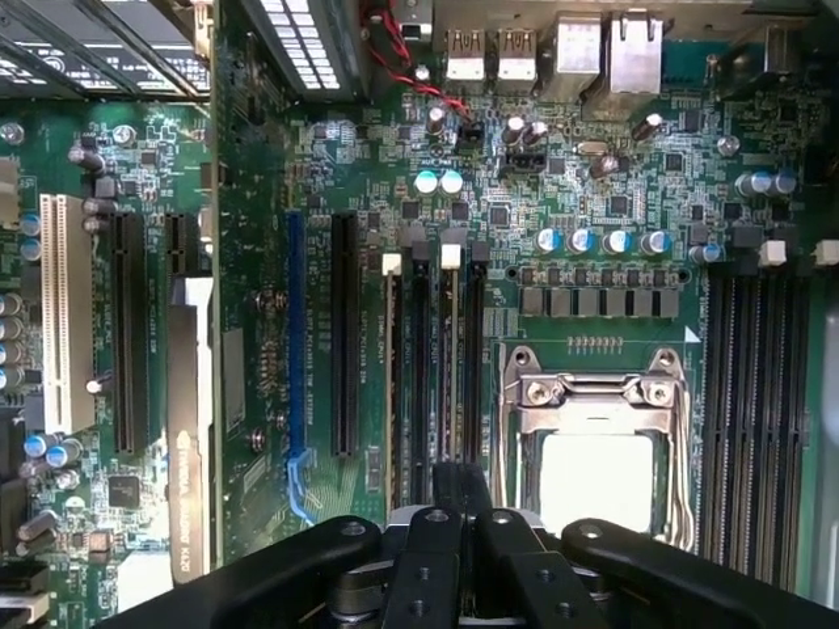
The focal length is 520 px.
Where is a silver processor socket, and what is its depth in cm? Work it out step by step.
Position in the image: (598, 454)
Edge pixels: (517, 447), (687, 448)
Size in the image = sqrt((687 - 517)^2 + (448 - 447)^2) = 170 px
Physical size ≈ 6.6 cm
Depth = focal length * physical size / size in the image = 520 * 6.6 / 170 = 20.2 cm
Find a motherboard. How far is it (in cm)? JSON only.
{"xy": [327, 156], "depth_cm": 19.4}
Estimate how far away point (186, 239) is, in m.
0.190
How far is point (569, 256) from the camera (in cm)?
19.6
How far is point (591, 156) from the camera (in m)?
0.195
